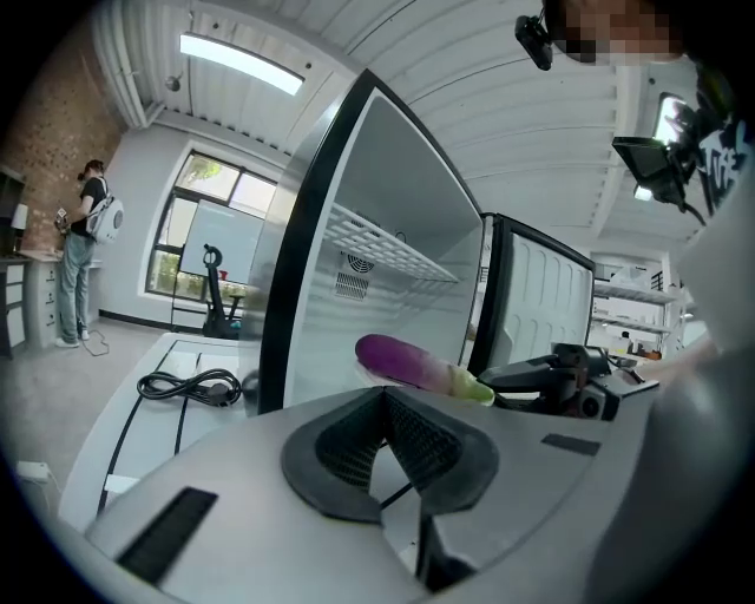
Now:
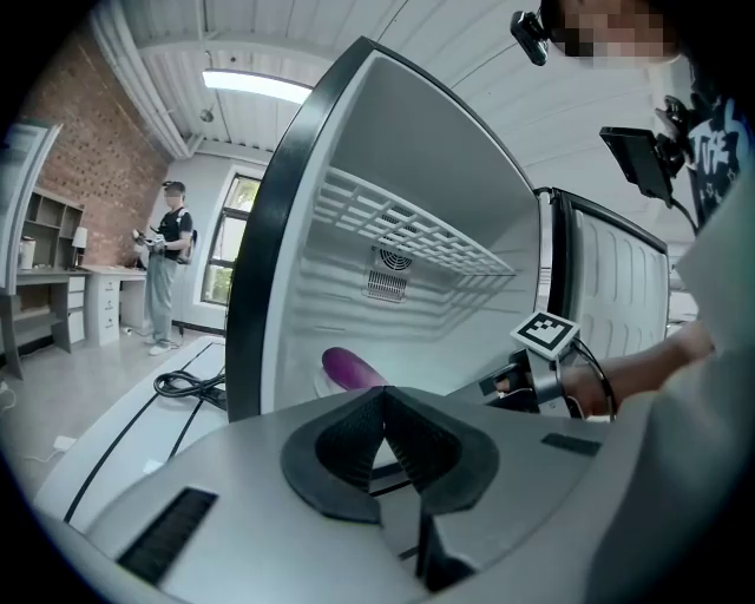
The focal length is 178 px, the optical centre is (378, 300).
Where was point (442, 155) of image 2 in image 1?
[411, 181]
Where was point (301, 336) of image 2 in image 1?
hidden
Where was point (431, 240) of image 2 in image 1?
[393, 253]
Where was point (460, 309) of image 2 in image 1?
[412, 307]
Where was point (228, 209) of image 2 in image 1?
[178, 188]
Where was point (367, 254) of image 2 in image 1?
[337, 258]
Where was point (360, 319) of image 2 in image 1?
[328, 315]
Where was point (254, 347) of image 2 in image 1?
[284, 343]
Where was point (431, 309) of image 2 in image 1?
[387, 307]
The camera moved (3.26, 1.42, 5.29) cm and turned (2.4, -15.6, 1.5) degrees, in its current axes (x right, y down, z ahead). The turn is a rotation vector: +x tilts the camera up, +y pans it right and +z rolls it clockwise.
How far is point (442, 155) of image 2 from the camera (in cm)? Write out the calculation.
Same point in image 1: (411, 181)
Lens distortion: too large to triangulate
Depth ≈ 21.9 cm
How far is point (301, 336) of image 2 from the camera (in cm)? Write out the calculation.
Same point in image 1: hidden, so can't triangulate
Depth ≈ 28.6 cm
